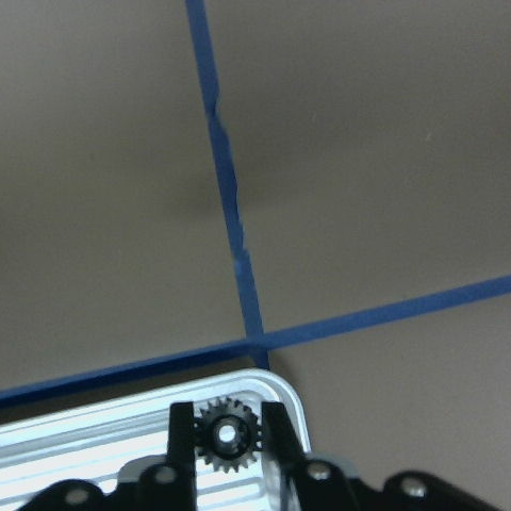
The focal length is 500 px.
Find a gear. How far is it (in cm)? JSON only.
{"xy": [227, 428], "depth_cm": 16.2}
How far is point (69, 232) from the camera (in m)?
0.290
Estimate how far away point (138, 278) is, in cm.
29.3
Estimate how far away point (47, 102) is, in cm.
28.8
